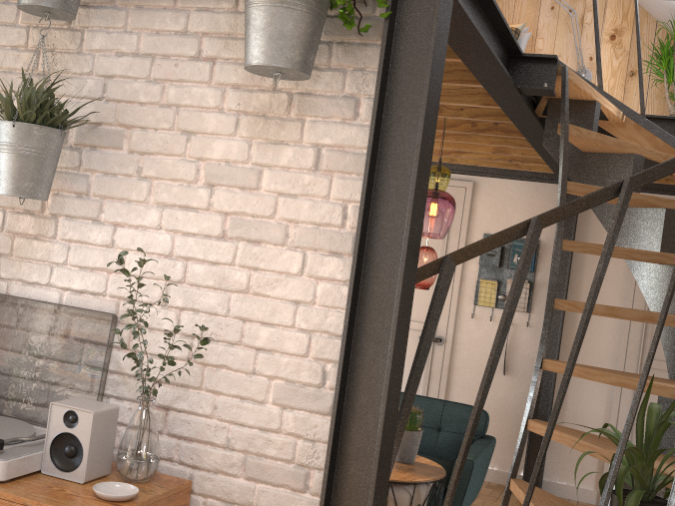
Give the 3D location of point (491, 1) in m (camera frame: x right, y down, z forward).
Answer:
(0.49, -0.80, 2.80)

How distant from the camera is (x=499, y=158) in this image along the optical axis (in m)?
6.04

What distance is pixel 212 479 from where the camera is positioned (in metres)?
2.45

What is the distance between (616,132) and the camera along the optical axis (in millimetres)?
4351

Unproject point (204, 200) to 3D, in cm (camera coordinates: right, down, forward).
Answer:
(-38, -15, 249)

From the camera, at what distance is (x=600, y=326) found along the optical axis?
666 centimetres

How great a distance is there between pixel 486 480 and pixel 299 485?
483 centimetres

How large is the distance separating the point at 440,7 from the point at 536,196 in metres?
4.83

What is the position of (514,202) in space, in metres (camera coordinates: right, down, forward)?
(1.38, -0.40, 6.90)

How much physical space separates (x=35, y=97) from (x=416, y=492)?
262 cm

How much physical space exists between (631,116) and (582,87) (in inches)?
27.4

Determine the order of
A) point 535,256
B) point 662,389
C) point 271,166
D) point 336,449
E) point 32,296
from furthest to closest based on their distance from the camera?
point 535,256, point 662,389, point 32,296, point 271,166, point 336,449

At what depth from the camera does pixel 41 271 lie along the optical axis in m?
2.66

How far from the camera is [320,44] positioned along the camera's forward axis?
239cm

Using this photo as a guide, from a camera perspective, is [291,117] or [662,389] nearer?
[291,117]

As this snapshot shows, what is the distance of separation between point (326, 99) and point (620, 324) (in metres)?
4.84

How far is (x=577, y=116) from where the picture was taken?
390 cm

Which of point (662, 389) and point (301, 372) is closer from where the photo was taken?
point (301, 372)

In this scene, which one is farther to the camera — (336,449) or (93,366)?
(93,366)

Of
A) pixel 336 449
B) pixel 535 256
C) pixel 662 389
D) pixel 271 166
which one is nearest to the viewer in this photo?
pixel 336 449

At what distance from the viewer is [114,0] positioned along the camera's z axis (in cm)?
262

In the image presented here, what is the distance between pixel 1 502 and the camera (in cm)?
213

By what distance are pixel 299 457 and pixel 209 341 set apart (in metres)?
0.39
